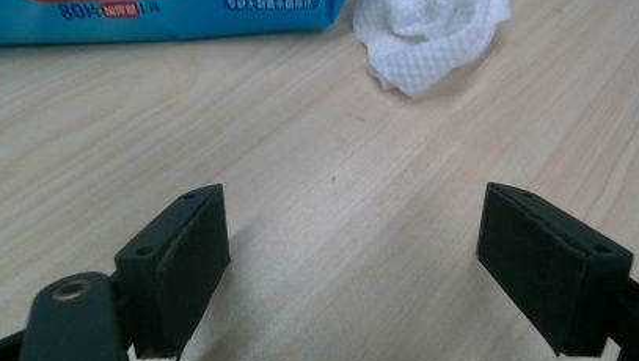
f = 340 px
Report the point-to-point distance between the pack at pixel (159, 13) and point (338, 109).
about 3.4 in
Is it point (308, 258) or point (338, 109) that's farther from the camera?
point (338, 109)
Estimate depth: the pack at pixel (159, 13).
about 5.6 in
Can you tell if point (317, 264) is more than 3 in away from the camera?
yes
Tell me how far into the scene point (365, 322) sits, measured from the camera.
about 4.1 in
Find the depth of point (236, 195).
about 4.8 in
